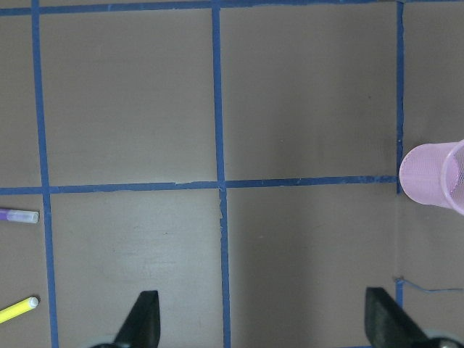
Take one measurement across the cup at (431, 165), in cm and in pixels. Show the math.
Actual span ≈ 7.6 cm
Opposite edges: (431, 143), (431, 204)
Span in pixels = 204 − 143 = 61 px
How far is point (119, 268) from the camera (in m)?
0.463
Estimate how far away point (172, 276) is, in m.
0.463
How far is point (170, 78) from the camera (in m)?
0.449
